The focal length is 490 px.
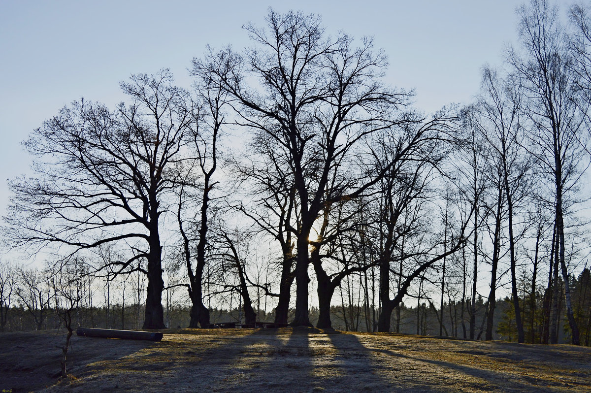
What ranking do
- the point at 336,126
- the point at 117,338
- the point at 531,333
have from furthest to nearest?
the point at 531,333 → the point at 336,126 → the point at 117,338

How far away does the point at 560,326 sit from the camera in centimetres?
7969

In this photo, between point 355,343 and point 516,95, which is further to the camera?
point 516,95

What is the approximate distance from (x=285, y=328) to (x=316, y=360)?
33.5 ft

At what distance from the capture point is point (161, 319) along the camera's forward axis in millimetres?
25734

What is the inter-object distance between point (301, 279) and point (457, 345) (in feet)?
24.8

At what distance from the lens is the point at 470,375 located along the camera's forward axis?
983 cm

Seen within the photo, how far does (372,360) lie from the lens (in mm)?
11594

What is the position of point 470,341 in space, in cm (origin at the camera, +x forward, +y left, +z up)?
(1891, -674, -558)

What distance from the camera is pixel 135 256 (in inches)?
997

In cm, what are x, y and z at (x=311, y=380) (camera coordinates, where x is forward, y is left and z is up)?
(921, -29, -347)

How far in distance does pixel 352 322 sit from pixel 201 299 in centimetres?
2589

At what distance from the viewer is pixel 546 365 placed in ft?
39.8

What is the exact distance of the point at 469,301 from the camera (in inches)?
1839

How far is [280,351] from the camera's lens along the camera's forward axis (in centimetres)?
1286

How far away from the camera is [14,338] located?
50.3 ft

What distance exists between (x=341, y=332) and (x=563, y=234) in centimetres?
1174

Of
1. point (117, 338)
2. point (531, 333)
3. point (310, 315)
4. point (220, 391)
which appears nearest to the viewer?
point (220, 391)

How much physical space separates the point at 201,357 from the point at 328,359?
3105 millimetres

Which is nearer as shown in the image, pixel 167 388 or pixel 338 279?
pixel 167 388

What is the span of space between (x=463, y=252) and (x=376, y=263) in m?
12.1

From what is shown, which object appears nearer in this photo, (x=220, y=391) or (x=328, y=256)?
(x=220, y=391)

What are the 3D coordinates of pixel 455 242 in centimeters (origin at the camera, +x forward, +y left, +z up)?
(2947, -965, -274)
